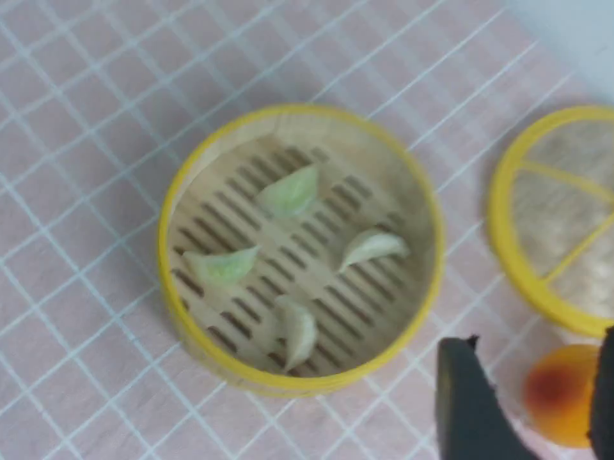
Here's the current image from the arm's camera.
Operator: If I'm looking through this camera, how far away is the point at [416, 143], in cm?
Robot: 54.5 centimetres.
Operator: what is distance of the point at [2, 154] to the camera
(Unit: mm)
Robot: 495 millimetres.
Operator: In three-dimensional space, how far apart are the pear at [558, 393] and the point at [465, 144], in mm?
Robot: 237 millimetres.
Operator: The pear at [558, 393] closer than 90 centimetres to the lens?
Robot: Yes.
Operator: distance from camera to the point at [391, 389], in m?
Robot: 0.475 metres.
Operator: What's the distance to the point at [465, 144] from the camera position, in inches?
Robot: 21.7 inches.
